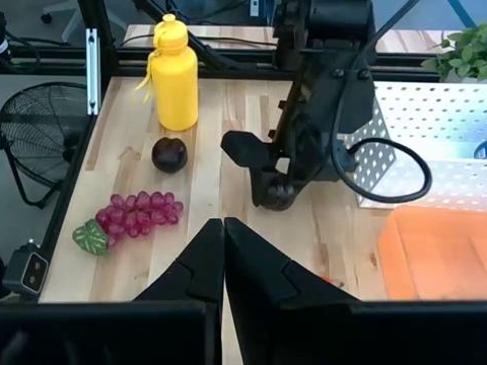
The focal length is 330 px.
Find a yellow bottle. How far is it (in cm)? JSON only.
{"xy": [174, 76], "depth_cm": 49.1}
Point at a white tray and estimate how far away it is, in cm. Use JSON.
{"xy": [441, 132], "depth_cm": 53.6}
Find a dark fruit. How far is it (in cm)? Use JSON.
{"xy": [169, 155], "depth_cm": 50.7}
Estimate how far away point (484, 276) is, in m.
0.432
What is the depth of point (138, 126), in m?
0.602
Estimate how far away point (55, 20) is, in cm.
241.5
